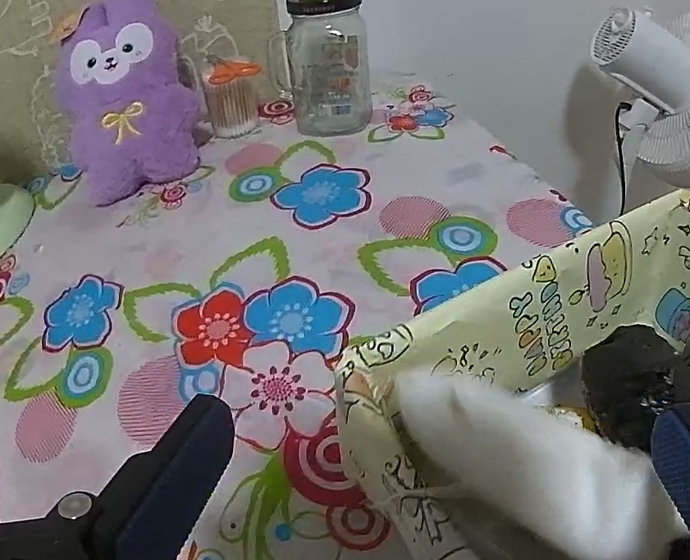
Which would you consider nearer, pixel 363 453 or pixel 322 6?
pixel 363 453

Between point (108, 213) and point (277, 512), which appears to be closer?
point (277, 512)

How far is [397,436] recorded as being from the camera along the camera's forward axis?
0.475 ft

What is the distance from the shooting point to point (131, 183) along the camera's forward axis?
1.501 feet

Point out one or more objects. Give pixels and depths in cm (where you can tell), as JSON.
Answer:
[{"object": "small orange-lidded jar", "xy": [233, 96], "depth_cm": 50.2}, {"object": "white cloth roll", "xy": [541, 470], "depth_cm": 12.6}, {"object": "flowered tablecloth", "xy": [148, 307], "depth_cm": 34.7}, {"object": "purple plush toy", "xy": [126, 93], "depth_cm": 42.6}, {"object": "glass jar", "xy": [326, 67]}]

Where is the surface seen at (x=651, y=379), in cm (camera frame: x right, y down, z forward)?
(11.3, 3.9, 16.2)

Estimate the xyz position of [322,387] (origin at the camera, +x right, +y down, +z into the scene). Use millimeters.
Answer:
(-13, 60, 280)

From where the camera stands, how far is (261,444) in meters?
0.258

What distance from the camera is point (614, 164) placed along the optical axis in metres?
0.853

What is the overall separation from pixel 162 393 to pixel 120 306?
0.316ft

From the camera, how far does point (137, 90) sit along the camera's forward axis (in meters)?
0.430

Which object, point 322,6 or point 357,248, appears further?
point 322,6

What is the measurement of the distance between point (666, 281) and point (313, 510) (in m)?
0.218

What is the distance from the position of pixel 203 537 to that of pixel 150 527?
17.0cm

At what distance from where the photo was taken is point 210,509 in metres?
0.233

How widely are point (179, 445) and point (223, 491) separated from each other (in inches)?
6.53

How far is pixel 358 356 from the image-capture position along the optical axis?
0.542ft

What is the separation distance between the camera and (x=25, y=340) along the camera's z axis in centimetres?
33.8
